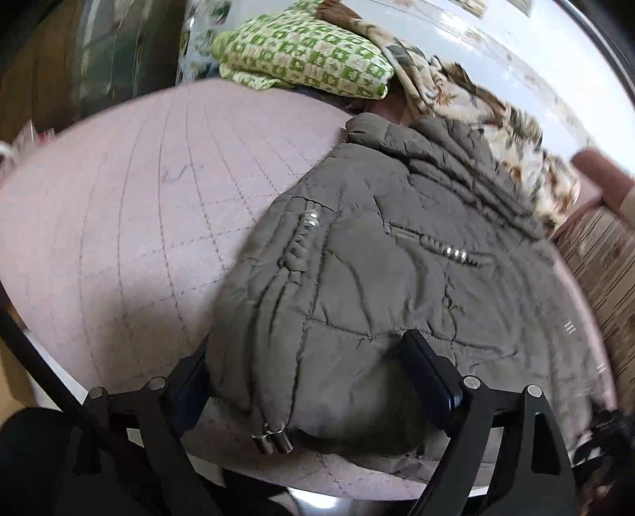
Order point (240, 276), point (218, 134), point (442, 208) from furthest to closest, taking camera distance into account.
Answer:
1. point (218, 134)
2. point (442, 208)
3. point (240, 276)

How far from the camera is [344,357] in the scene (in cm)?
9.9

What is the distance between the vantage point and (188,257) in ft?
0.446

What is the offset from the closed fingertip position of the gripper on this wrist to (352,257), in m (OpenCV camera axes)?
(0.020, -0.039, 0.003)

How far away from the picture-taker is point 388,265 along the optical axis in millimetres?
139

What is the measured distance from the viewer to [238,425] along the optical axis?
9.4cm

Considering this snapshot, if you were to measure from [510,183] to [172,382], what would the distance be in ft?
1.850

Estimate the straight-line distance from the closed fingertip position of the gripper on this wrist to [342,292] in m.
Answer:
0.029

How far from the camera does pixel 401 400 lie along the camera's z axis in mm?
89

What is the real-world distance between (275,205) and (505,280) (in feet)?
0.708

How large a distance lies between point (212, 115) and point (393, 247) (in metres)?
0.363

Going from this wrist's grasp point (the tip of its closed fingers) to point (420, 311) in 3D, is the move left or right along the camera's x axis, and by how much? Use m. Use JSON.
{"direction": "right", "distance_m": 0.057}

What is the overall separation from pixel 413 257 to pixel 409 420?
0.342 ft

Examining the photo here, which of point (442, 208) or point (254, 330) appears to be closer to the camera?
point (254, 330)

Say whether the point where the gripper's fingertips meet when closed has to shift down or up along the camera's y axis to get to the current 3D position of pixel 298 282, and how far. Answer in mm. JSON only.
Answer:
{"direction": "up", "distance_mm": 27}

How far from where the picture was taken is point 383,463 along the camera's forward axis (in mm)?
85

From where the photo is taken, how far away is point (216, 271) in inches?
5.35

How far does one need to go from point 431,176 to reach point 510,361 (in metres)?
0.267

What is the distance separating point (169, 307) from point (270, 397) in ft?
0.250

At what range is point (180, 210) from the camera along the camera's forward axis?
0.517ft

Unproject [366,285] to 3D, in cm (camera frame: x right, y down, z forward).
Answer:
(2.5, 1.0, 12.3)

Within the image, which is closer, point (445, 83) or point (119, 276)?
point (119, 276)

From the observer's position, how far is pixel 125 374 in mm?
86

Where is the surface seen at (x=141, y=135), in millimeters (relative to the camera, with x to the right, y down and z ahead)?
(-227, -168, 225)

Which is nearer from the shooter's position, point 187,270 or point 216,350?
point 216,350

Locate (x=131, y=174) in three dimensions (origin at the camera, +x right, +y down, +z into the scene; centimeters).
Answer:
(-17.4, -8.5, 16.9)

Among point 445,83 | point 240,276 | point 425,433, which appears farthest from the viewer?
point 445,83
